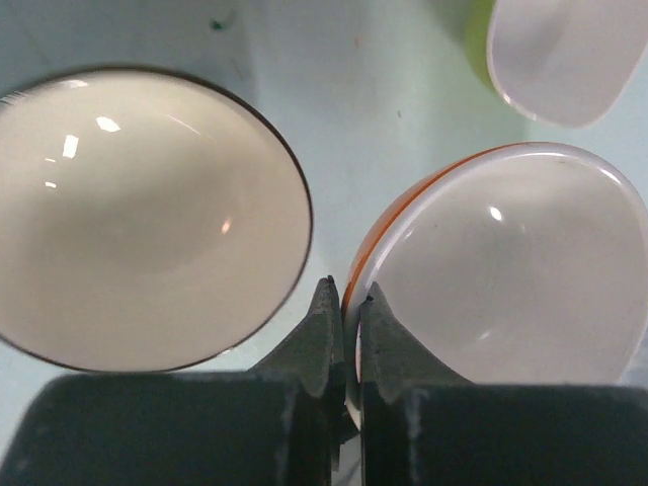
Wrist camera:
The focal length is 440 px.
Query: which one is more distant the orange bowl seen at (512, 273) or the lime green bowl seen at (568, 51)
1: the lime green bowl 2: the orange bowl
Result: 1: the lime green bowl
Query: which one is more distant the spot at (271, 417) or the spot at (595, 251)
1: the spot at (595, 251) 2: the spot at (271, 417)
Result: 1: the spot at (595, 251)
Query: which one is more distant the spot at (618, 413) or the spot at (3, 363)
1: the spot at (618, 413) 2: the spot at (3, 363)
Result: 2: the spot at (3, 363)
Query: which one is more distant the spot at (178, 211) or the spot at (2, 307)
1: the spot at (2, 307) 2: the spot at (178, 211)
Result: 2: the spot at (178, 211)
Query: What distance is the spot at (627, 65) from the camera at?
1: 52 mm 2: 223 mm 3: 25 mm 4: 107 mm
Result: 2: 223 mm
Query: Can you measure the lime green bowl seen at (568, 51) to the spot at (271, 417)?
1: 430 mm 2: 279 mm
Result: 2: 279 mm
